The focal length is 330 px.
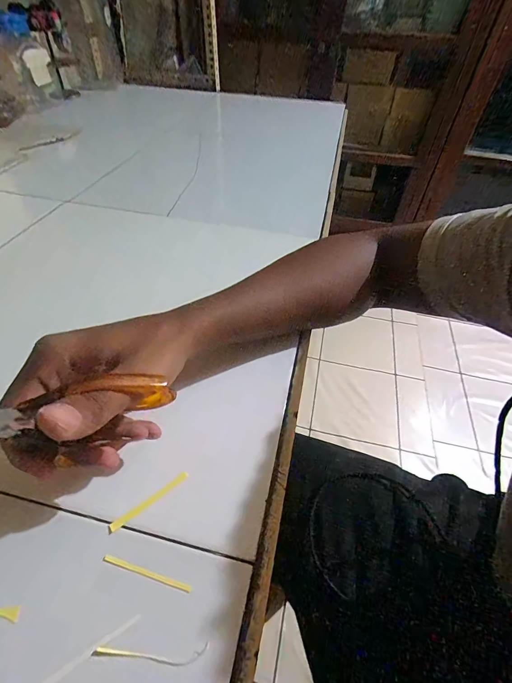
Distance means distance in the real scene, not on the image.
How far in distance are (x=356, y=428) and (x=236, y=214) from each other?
0.904m

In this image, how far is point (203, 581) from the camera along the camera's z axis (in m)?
0.199

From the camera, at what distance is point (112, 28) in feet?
3.154

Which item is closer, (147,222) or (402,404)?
(147,222)

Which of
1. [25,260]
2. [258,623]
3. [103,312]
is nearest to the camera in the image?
[258,623]

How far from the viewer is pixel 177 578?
20.0 centimetres

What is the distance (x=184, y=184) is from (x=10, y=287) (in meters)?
0.956

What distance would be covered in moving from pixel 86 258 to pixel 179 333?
1.161 feet

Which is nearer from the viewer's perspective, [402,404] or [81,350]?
[81,350]

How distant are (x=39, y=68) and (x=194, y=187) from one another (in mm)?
547

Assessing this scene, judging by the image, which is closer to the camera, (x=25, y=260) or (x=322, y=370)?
(x=25, y=260)

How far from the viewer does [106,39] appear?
972 millimetres

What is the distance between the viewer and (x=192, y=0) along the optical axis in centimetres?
94.6

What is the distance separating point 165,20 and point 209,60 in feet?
1.074

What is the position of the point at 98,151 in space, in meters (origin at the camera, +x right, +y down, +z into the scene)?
(-0.518, -0.624, 1.094)

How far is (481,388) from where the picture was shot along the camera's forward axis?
3.900 feet

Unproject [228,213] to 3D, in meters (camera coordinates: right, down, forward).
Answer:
(-0.108, -0.500, 1.303)

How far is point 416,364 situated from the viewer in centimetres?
126.2

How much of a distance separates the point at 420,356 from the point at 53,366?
4.279 feet

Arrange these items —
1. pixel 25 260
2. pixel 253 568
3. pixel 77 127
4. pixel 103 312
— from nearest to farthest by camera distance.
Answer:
1. pixel 253 568
2. pixel 25 260
3. pixel 103 312
4. pixel 77 127

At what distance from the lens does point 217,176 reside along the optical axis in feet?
3.873

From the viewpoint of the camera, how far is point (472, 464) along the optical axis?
1.002 meters

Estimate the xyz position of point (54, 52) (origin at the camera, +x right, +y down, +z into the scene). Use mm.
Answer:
(-525, -752, 870)
